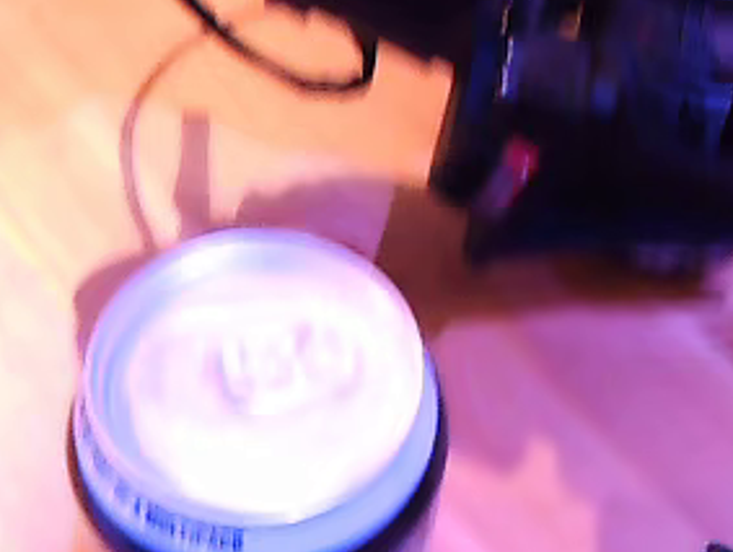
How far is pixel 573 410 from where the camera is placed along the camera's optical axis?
1.035 ft

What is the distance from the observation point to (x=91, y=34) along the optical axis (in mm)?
405

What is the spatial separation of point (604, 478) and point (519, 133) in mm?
100

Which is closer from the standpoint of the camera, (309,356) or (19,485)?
(309,356)

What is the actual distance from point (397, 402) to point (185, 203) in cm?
18.9

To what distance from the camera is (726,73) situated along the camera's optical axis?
0.27 m

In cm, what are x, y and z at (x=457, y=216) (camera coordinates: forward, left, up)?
(35.8, -2.7, 1.8)

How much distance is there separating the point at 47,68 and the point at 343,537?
0.26 m

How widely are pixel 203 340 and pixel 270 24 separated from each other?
24.2 centimetres

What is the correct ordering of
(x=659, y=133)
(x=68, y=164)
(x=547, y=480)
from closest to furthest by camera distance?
1. (x=659, y=133)
2. (x=547, y=480)
3. (x=68, y=164)

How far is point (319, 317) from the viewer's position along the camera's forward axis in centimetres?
19.2

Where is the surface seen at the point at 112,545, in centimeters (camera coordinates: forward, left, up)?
(18.3, 4.0, -4.3)

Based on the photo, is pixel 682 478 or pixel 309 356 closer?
pixel 309 356

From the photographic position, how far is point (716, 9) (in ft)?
0.86

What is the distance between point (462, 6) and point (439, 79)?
112 millimetres

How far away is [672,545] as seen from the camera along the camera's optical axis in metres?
0.29

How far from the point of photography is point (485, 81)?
0.880ft

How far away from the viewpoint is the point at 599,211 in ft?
0.96

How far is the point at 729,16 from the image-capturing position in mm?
263

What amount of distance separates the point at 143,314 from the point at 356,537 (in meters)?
0.05

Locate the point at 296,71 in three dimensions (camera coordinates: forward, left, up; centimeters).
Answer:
(39.6, 2.4, 6.8)

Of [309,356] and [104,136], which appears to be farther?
[104,136]

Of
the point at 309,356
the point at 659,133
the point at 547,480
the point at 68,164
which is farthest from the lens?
the point at 68,164
